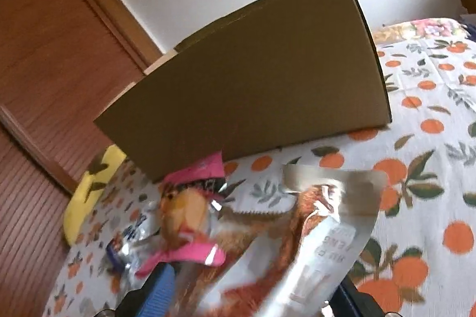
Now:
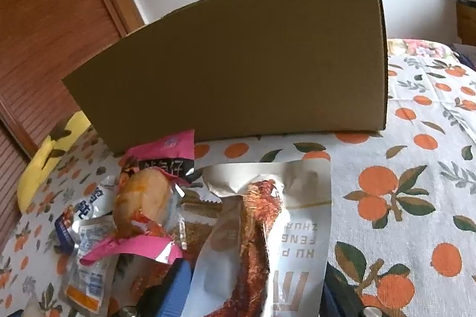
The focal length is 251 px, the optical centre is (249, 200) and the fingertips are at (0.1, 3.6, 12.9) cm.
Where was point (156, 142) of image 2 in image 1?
[190, 167]
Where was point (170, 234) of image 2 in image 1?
[213, 241]
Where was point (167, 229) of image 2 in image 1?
[210, 237]
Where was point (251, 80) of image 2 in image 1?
[261, 100]
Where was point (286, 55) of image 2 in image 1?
[286, 73]
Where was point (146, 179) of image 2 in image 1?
[186, 197]
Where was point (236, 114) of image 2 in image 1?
[254, 131]
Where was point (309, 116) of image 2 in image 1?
[318, 123]
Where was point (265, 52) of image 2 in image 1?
[267, 74]
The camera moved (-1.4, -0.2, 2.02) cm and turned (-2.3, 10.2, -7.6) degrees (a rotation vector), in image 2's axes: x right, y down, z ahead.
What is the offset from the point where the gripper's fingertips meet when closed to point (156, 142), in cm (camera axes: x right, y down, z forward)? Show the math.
In image 1: (190, 167)
Lens distortion: too large to triangulate
Estimated depth: about 18.3 cm
Right of the camera: about -7.3 cm
Down from the camera: about -4.5 cm
Offset = (right, down, depth) - fingertips = (-7.3, -4.5, 18.3) - (0.1, 3.6, 12.9) = (-7.4, -8.1, 5.4) cm
Between the fingers? no
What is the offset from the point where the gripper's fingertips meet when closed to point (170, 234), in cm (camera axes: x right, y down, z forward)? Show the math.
In image 1: (213, 241)
Lens distortion: too large to triangulate
Estimated depth: about 13.8 cm
Right of the camera: about -4.6 cm
Down from the camera: about 2.0 cm
Offset = (right, down, depth) - fingertips = (-4.6, 2.0, 13.8) - (0.1, 3.6, 12.9) = (-4.7, -1.6, 0.9) cm
Between the fingers? maybe
